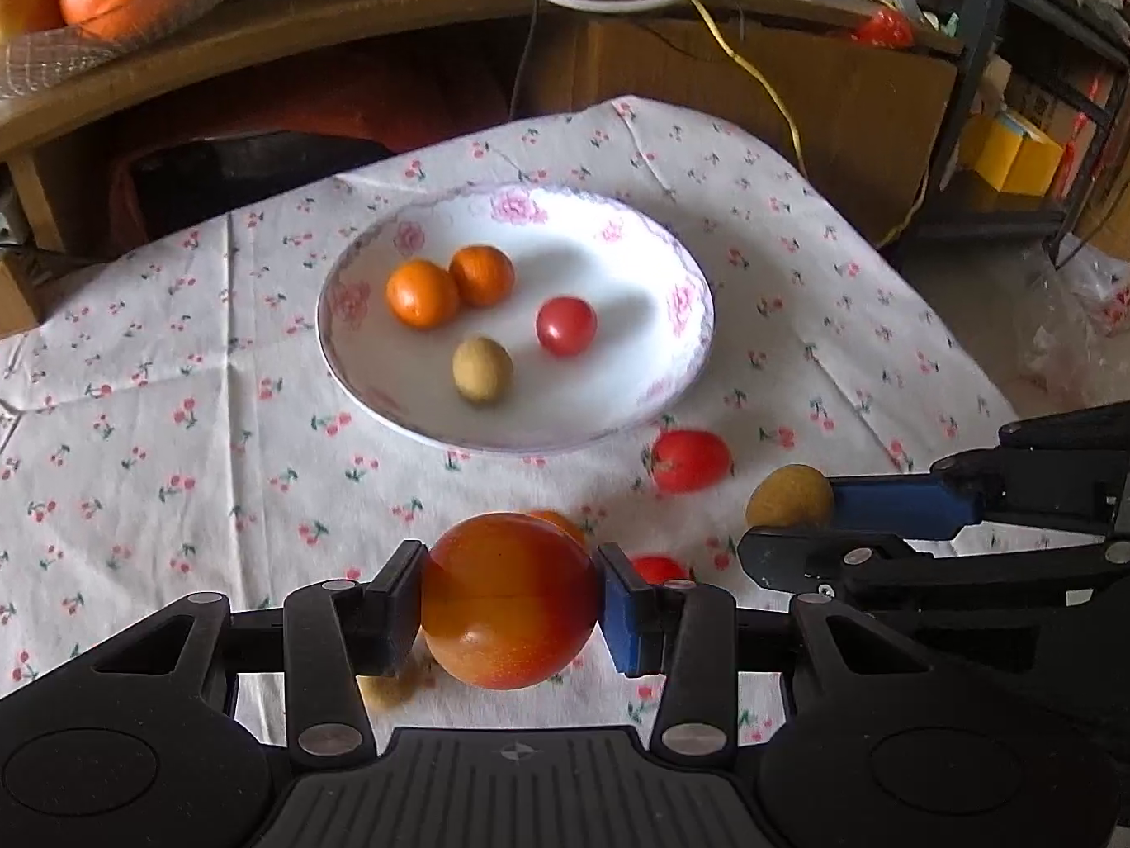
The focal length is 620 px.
Against the brown fruit at pixel 483,368 as a reference, what is the depth of the large orange-red fruit at pixel 508,599 relative to the camera? Answer farther or closer.

Closer

Ignoring horizontal offset, is the brown fruit at pixel 483,368 down or up from the large orange-red fruit at pixel 508,599 in the frame?

Up

Look at the cherry tomato at pixel 564,326. Is the large orange-red fruit at pixel 508,599 farther from the camera than that, or closer?

Closer

Is the cherry tomato at pixel 564,326 down or up from the large orange-red fruit at pixel 508,599, going by the image?

Up

Given a maximum jaw aperture of 2 in, is the brown fruit at pixel 483,368 narrow enough to be grasped between the jaws? (Y/N)

Y

